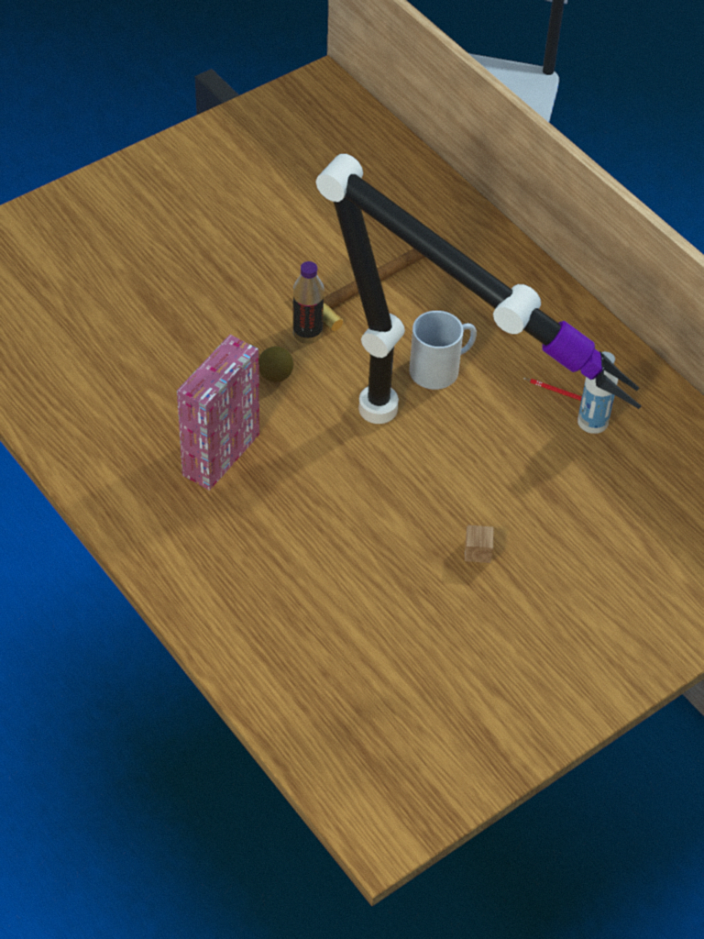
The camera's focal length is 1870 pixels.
I need the actual distance from the bottle @ 308,304 to the box @ 219,412, not the on-screen one. (in feet) Answer: Roughly 1 ft
The spot at pixel 7,20 to the spot at pixel 237,408, how far (feet)? Answer: Roughly 8 ft
How far is the spot at pixel 7,20 from me, looking through this camera (feet)? Answer: Roughly 17 ft
